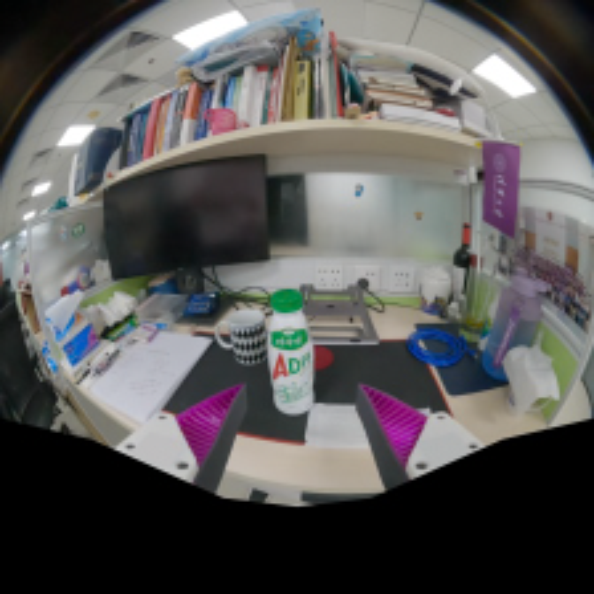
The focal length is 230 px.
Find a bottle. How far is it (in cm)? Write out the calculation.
Position in the image: (287, 351)
Edge pixels: (269, 352), (311, 352)
Apparent size = 311 - 269 = 42 px
True size ~ 5.7 cm
Distance = focal length * true size / apparent size = 230 * 5.7 / 42 = 31.2 cm
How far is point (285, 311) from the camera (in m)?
0.289
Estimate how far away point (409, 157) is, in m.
0.555
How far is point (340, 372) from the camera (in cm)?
44.3
